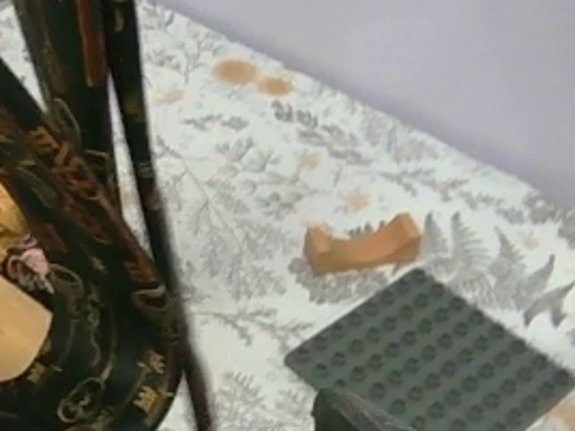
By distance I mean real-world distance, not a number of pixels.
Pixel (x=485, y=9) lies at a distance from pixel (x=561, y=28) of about 5.6 centimetres.
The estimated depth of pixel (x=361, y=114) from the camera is 81.7 centimetres.
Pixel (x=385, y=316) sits 63.3 centimetres from the camera.
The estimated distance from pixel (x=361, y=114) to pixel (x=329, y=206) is 12.5 centimetres.
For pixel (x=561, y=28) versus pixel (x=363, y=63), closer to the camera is pixel (x=561, y=28).
